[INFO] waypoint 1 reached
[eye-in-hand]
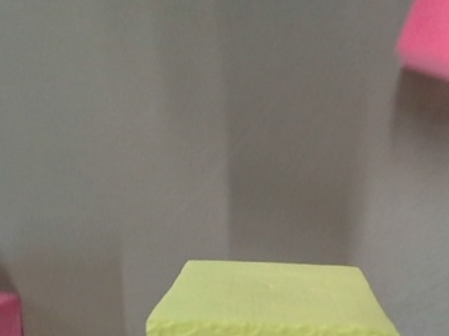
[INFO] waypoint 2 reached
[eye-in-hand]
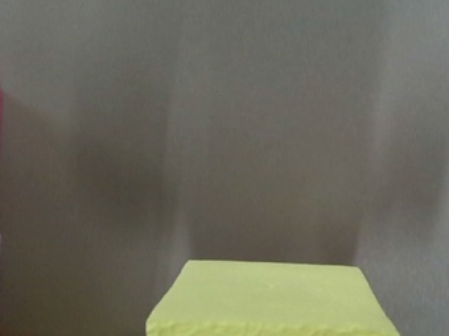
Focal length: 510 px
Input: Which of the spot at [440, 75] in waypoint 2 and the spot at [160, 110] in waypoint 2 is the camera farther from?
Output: The spot at [160, 110] in waypoint 2
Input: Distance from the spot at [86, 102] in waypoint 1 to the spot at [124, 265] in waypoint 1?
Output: 92 millimetres
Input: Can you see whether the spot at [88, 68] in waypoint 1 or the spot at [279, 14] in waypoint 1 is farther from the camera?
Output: The spot at [88, 68] in waypoint 1
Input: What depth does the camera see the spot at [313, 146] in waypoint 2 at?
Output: 196 millimetres
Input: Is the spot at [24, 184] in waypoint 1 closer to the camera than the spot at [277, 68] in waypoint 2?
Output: Nope
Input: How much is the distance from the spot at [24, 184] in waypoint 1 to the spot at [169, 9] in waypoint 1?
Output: 132 millimetres
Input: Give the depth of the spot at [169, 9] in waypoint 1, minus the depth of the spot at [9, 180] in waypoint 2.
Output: 41 millimetres
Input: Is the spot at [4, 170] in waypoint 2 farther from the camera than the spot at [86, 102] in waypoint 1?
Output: Nope
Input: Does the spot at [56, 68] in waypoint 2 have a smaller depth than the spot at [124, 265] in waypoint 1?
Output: Yep
